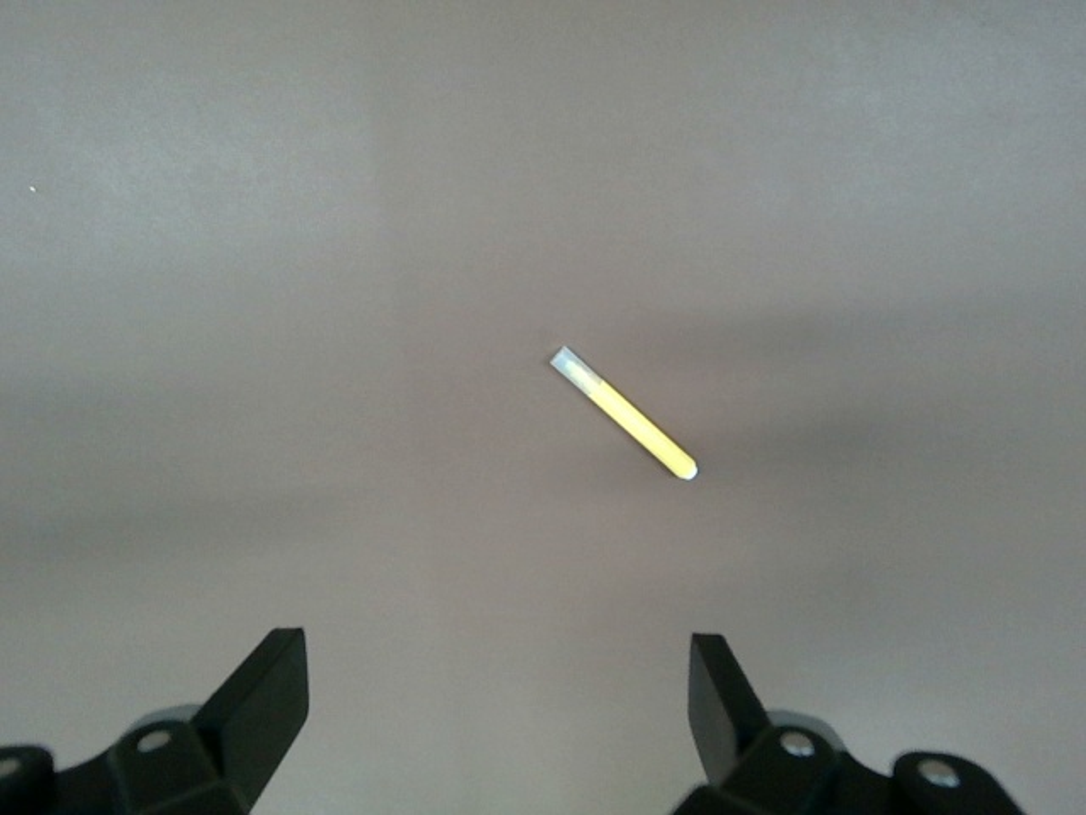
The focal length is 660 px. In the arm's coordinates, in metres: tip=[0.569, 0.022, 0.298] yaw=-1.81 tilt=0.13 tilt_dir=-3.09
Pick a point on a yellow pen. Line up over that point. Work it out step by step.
Yellow pen: at (567, 364)
Going straight down, the gripper lands at: (510, 391)
Gap right in the image ≈ 0.039 m
Gap up in the image ≈ 0.020 m
Image right, in the arm's axes = (cos(yaw), sin(yaw)) = (cos(-1.81), sin(-1.81)) = (-0.237, -0.972)
Image up, in the arm's axes = (-sin(yaw), cos(yaw)) = (0.972, -0.237)
Move = gap right × image right + gap up × image up = 0.039 × (-0.237, -0.972) + 0.020 × (0.972, -0.237) = (0.010, -0.043) m
Goal = tip + move = (0.569, 0.022) + (0.010, -0.043) = (0.579, -0.021) m
Distance to move = √(0.010² + (-0.043)²) = 0.044 m
Lined up already (within 0.02 m)? 0.044 ≥ 0.02, so no
